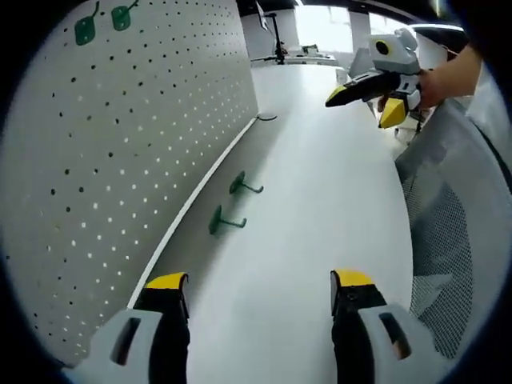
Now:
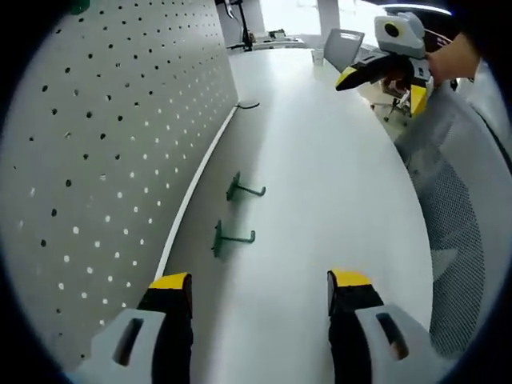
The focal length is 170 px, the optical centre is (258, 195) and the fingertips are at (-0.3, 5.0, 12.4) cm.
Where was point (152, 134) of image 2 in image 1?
[165, 142]
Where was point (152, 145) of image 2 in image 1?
[164, 150]
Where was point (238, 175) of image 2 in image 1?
[243, 174]
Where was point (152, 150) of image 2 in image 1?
[164, 155]
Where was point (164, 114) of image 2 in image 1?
[178, 125]
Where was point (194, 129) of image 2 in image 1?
[206, 140]
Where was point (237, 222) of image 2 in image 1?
[234, 211]
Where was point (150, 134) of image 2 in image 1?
[164, 141]
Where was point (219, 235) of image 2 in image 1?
[218, 217]
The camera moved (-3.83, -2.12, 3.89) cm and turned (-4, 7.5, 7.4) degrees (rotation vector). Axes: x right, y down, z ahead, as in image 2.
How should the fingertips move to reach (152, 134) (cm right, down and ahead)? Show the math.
Match in image 1: (165, 142)
Lens distortion: too large to triangulate
Depth: about 15.3 cm
Right of the camera: about -11.7 cm
Down from the camera: about -6.8 cm
From the fingertips = (right, down, depth) - fingertips = (-11.7, -6.8, 15.3) - (-0.3, 5.0, 12.4) = (-11.4, -11.8, 2.9) cm
Would the fingertips close on that exact spot? no
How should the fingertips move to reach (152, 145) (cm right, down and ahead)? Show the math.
Match in image 1: (164, 150)
Lens distortion: too large to triangulate
Depth: about 15.6 cm
Right of the camera: about -11.7 cm
Down from the camera: about -5.6 cm
From the fingertips = (right, down, depth) - fingertips = (-11.7, -5.6, 15.6) - (-0.3, 5.0, 12.4) = (-11.4, -10.6, 3.2) cm
Would the fingertips close on that exact spot? no
